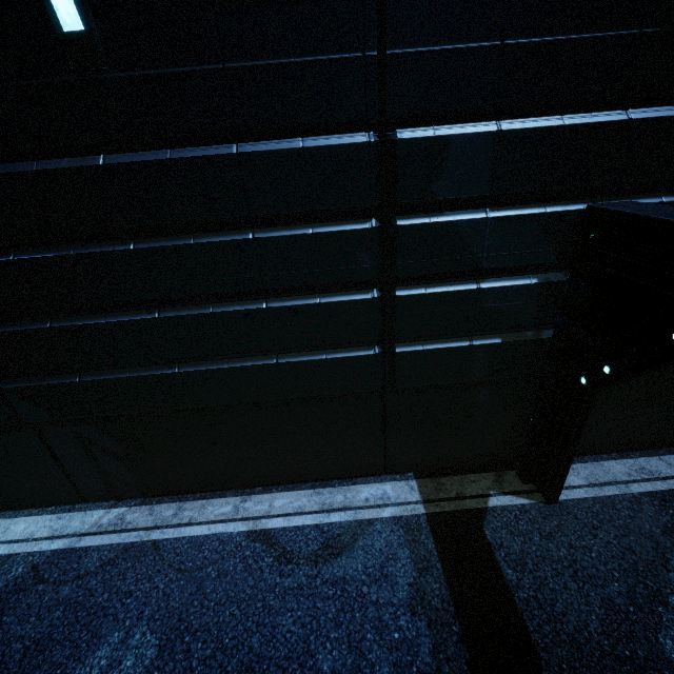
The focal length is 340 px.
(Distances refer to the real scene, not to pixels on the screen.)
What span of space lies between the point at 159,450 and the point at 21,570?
2.84 m

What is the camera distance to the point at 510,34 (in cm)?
360

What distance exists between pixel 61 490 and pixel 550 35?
10.2 meters

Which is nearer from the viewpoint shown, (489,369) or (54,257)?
(54,257)

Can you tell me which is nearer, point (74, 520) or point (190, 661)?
point (190, 661)

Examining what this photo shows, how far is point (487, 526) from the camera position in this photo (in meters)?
5.74

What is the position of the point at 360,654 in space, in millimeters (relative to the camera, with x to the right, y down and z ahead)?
(309, 4144, 4398)

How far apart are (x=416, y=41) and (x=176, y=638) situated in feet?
26.4

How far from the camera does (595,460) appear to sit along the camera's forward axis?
22.0 feet

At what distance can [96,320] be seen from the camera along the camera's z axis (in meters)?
4.68

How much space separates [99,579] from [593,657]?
7157 mm

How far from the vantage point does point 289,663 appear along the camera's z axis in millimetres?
4371

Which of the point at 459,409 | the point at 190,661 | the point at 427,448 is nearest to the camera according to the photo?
the point at 190,661

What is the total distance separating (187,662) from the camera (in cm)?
446

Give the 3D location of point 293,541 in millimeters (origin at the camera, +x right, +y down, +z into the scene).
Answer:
(-747, 3500, 5758)

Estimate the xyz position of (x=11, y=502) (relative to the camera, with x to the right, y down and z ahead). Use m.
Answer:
(-6.37, 3.24, 6.59)

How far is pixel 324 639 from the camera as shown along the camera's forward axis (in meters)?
4.56

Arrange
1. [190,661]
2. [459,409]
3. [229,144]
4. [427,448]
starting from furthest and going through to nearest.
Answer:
[427,448] → [459,409] → [190,661] → [229,144]

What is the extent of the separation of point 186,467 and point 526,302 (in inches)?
256

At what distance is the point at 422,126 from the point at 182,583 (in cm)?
744

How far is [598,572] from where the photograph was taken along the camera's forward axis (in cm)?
502

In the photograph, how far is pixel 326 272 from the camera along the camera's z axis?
451cm
